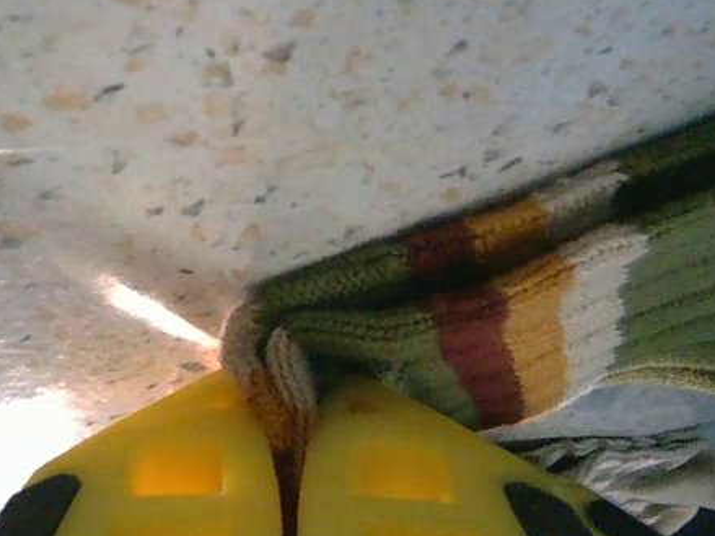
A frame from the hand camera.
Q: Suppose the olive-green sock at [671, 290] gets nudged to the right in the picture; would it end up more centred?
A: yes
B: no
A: B
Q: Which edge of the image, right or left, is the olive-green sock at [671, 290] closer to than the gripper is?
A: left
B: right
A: B
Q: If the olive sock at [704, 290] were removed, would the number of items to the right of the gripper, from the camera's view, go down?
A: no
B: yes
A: B
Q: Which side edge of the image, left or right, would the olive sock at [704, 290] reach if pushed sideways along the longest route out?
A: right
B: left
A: B
